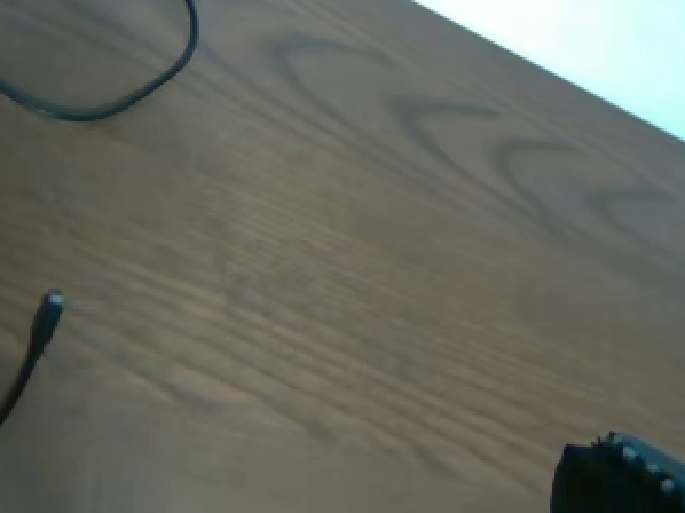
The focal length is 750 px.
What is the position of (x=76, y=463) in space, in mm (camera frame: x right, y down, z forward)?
(-141, 110, 383)

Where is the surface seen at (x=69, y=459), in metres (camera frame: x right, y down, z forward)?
(-0.144, 0.107, 0.382)

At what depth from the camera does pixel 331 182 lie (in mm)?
517

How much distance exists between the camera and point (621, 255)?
661 mm

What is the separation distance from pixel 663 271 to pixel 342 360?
338 mm

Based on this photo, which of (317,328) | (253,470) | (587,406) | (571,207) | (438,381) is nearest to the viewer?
(253,470)

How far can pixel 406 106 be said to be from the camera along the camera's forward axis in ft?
1.878

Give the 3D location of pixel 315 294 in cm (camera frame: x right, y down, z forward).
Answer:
(-2.0, 2.4, 48.8)

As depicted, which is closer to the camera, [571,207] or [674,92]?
[571,207]

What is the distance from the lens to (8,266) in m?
0.385

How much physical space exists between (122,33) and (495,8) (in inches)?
11.98

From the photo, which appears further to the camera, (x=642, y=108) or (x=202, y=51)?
(x=642, y=108)

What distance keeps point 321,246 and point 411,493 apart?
0.167m

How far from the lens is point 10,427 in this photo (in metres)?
0.368

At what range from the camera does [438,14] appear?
616mm

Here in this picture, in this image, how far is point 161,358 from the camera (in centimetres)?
42.1

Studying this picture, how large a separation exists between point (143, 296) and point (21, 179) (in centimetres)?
9.7

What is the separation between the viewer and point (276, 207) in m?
0.488

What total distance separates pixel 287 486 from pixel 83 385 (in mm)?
136

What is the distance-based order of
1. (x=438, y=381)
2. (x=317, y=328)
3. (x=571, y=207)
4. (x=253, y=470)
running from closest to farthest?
(x=253, y=470)
(x=317, y=328)
(x=438, y=381)
(x=571, y=207)

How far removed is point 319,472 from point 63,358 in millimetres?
170

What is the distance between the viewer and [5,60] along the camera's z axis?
410mm

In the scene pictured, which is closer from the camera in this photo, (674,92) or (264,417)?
(264,417)
